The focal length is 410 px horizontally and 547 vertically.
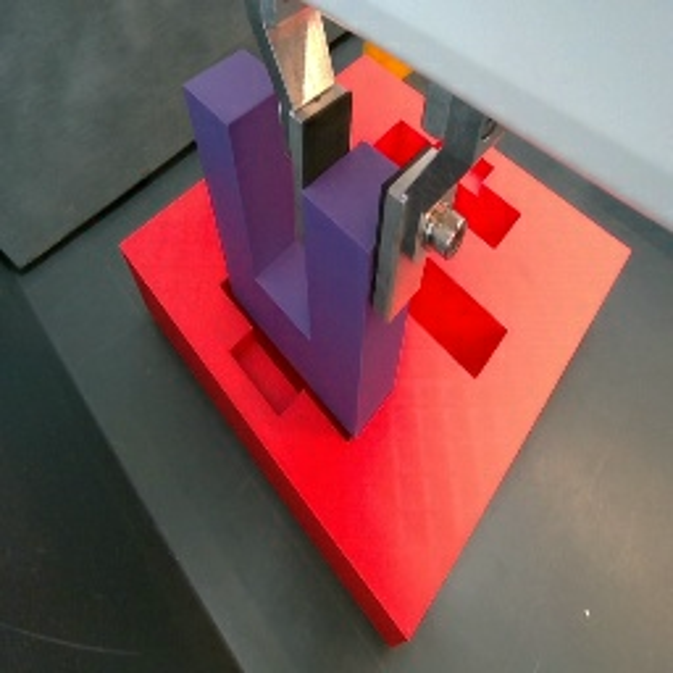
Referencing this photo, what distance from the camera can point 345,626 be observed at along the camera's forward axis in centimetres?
21.7

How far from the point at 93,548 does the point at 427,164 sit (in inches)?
7.16

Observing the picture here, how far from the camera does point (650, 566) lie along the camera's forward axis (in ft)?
0.763

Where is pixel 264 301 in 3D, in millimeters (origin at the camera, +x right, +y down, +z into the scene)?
(-32, -14, 206)

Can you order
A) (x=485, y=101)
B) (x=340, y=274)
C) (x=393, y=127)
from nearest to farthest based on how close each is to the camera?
(x=485, y=101) < (x=340, y=274) < (x=393, y=127)

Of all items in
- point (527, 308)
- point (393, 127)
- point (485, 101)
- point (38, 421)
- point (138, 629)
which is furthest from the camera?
point (393, 127)

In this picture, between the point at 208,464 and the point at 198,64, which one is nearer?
the point at 208,464

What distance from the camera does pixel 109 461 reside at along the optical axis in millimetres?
243

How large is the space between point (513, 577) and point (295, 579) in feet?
0.400

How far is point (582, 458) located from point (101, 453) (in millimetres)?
295

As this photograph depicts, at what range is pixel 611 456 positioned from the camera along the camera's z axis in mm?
259

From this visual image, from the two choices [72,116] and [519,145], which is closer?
[72,116]

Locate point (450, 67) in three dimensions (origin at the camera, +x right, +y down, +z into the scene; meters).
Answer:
(0.022, -0.036, 0.073)

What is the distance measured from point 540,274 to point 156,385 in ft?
0.824

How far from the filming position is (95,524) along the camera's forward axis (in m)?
0.194

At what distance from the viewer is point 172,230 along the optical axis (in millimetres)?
259

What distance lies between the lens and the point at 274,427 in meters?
0.207

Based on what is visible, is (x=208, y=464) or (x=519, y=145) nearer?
(x=208, y=464)

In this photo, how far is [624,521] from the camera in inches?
9.55

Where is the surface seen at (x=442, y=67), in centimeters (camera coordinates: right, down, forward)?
(2.1, -3.7, 7.4)

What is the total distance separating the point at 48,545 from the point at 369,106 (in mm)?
286

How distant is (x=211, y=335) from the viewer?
0.749 ft

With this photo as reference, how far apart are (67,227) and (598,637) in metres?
0.409
